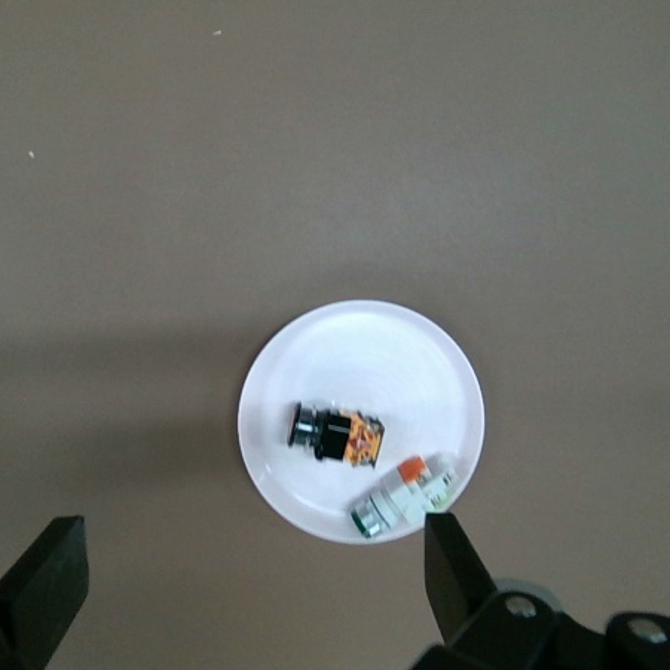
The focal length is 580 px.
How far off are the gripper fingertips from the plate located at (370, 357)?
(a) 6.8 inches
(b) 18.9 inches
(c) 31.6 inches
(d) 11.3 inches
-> (d)
